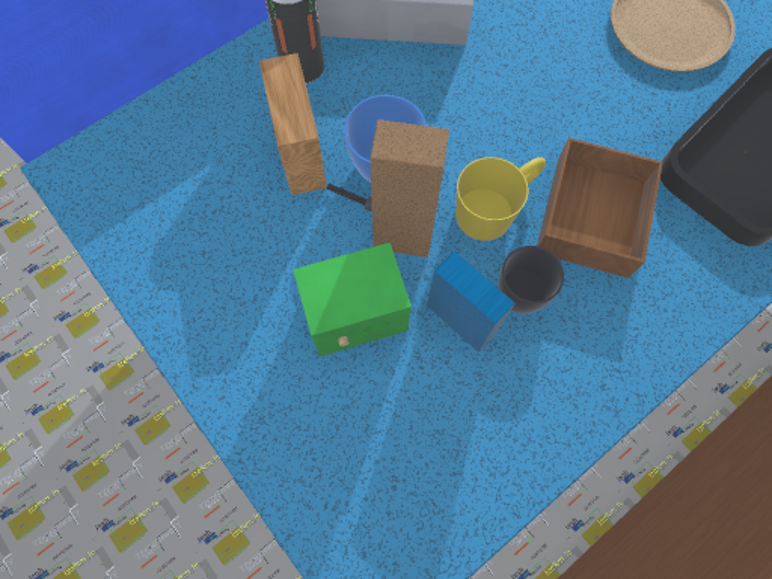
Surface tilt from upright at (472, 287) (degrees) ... 90
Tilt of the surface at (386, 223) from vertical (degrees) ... 0
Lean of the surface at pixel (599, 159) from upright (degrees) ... 0
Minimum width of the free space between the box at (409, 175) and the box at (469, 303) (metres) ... 0.04
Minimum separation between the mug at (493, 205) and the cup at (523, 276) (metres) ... 0.03
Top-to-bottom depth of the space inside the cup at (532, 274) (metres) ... 0.05
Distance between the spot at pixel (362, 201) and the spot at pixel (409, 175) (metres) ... 0.17
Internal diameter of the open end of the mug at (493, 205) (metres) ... 0.07
